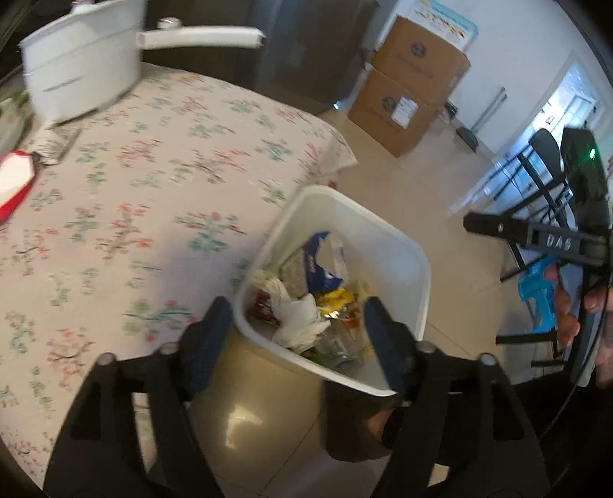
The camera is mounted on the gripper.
Operator: What's the z-distance of the point at (254, 429) from the camera? No need to be exact. Tell me briefly.
Robot: Approximately 13 inches.
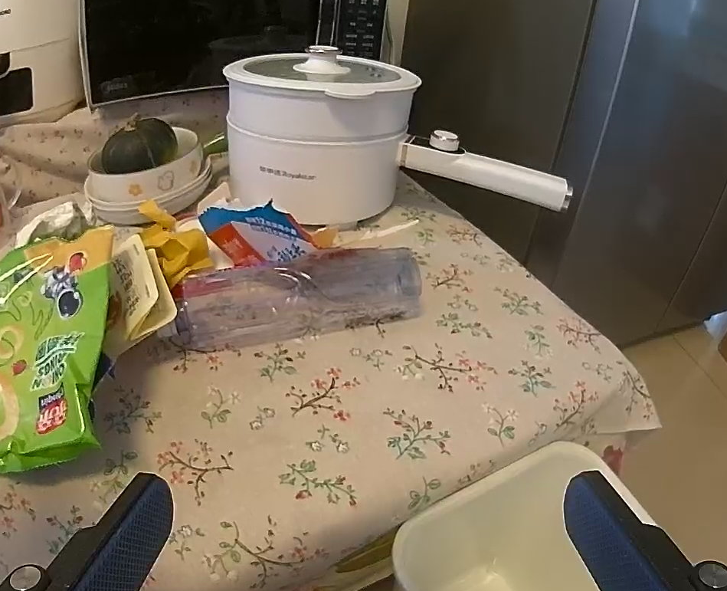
Operator: What's the z-distance of the point at (149, 29) from the camera? No need to be exact. Tell me briefly.
Robot: Approximately 21 inches.
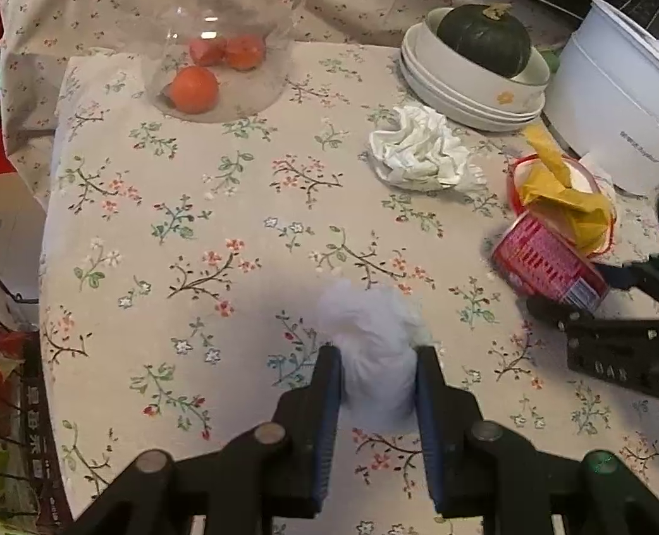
Operator: What's the z-distance of the point at (518, 124) from the camera? No need to be exact. Tell me briefly.
Robot: Approximately 14 inches.
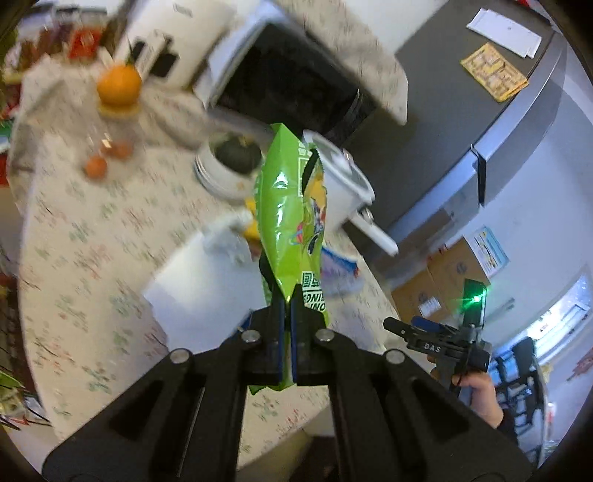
Operator: What's the z-distance of the point at (302, 80) from the camera? No need to be exact. Tell me briefly.
Robot: Approximately 18 inches.
